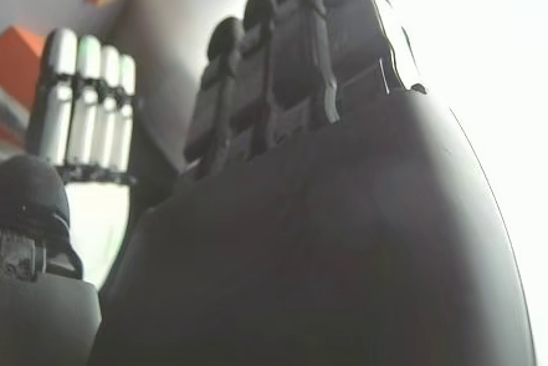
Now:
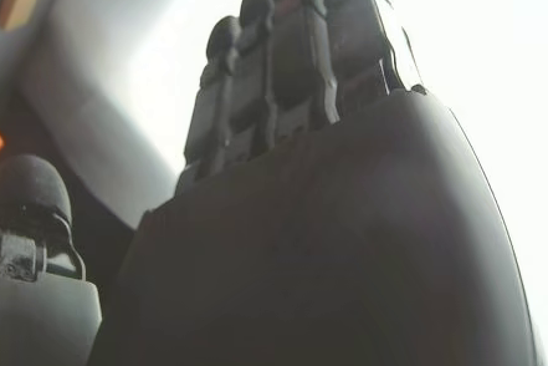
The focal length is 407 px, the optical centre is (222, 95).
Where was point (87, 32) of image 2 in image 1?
[171, 7]
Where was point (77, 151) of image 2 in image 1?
[158, 124]
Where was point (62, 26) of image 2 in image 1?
[147, 1]
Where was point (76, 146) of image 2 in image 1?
[157, 119]
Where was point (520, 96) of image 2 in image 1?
out of view
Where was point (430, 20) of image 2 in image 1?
out of view
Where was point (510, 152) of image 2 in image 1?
out of view
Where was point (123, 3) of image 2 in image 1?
out of view
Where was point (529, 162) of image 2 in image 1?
out of view
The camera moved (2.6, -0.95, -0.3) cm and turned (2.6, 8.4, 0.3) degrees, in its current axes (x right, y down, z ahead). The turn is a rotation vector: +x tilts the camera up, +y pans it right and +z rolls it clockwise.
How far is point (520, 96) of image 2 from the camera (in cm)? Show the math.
Same point in image 1: out of view, so can't triangulate
Estimated depth ≈ 37.5 cm
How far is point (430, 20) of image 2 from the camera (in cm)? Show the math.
Same point in image 1: out of view, so can't triangulate
Estimated depth ≈ 37.0 cm
